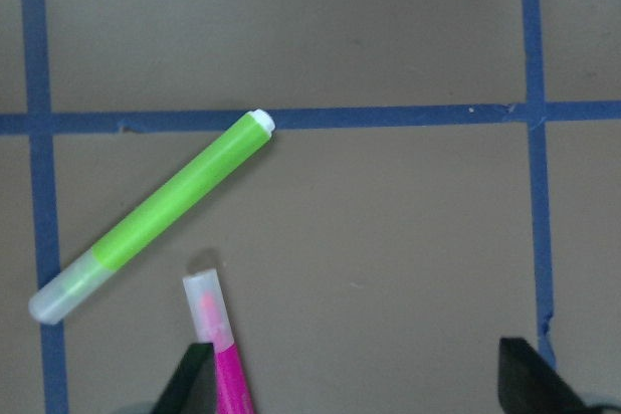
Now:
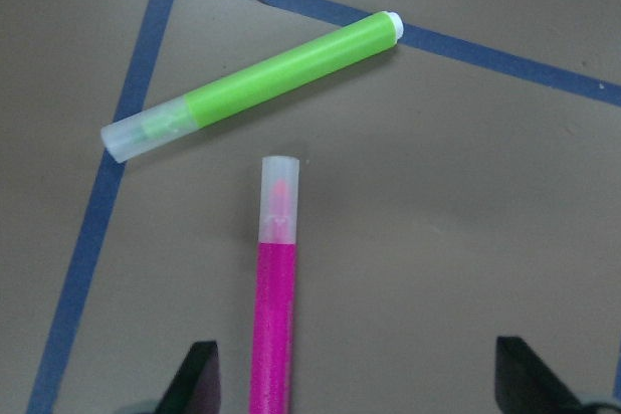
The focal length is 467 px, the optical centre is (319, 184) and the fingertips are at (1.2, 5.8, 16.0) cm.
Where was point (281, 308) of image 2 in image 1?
[239, 403]
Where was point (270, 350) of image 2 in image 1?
out of view
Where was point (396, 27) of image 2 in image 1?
[265, 126]
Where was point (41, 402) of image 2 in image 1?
out of view
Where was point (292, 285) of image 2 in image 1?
[243, 378]
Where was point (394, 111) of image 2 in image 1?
[289, 193]
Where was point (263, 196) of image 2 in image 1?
[193, 313]
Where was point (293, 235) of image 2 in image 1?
[231, 337]
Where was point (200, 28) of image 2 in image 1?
[88, 175]
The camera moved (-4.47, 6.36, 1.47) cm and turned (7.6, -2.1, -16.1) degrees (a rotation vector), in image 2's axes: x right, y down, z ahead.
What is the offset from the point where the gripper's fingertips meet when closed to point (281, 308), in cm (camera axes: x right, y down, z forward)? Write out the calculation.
Same point in image 1: (239, 403)
Lens distortion: small
Without the rotation = (239, 403) rotated by (-7.6, 2.1, 16.1) degrees = (181, 450)
Shift in y = 450 - 308 = 142 px
Pixels from centre = 450 - 184 = 266 px
Depth = (focal length * move down - pixels from centre * move ahead) / shift = (467 * 6.36 - 266 * 1.47) / 142 = (2970.12 - 391.02) / 142 = 2579.1 / 142 = 18.2 cm
Right of the camera = (x - centre x) * depth / focal length = (281 - 319) * 18.2 / 467 = -1.5 cm
Down from the camera = (y - centre y) * depth / focal length = (308 - 184) * 18.2 / 467 = 4.8 cm
Offset = (right, down, depth) - fingertips = (-1.5, 4.8, 18.2) - (1.2, 5.8, 16.0) = (-2.7, -1.0, 2.2) cm
Between the fingers? no
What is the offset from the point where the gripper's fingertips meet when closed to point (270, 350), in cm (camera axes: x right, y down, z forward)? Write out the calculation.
Same point in image 1: out of view, so can't triangulate
Depth ≈ 18.2 cm
Right of the camera = (x - centre x) * depth / focal length = (270 - 319) * 18.2 / 467 = -1.9 cm
Down from the camera = (y - centre y) * depth / focal length = (350 - 184) * 18.2 / 467 = 6.5 cm
Offset = (right, down, depth) - fingertips = (-1.9, 6.5, 18.2) - (1.2, 5.8, 16.0) = (-3.1, 0.7, 2.2) cm
Between the fingers? no
